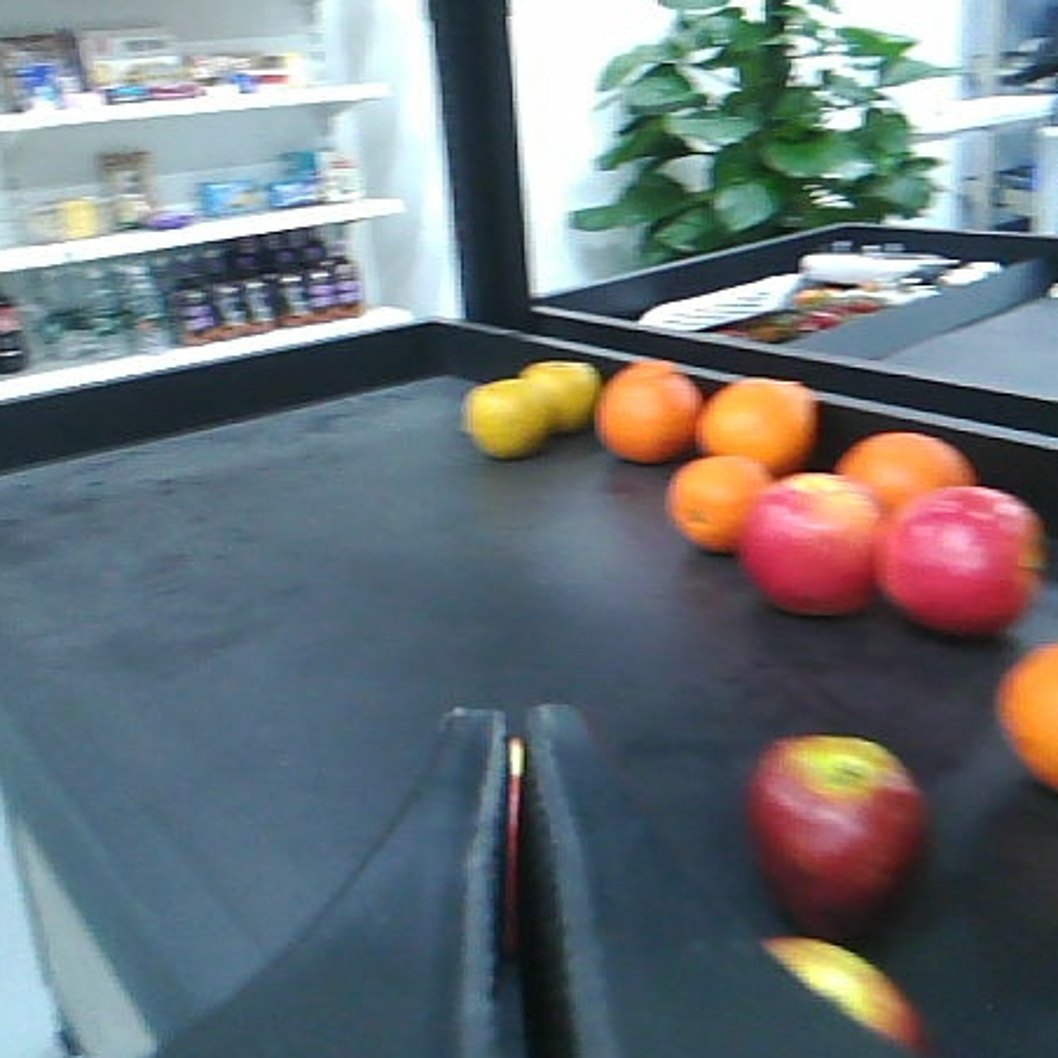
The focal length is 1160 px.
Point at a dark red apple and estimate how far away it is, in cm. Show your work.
Pixel: (836, 813)
Edge pixels: (752, 837), (925, 837)
Span in the image = 925 - 752 = 173 px
Actual span ~ 6.7 cm
Depth = focal length * actual span / span in the image = 1160 * 6.7 / 173 = 44.9 cm
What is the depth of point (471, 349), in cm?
140.7
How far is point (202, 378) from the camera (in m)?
1.295
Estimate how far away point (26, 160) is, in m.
2.864
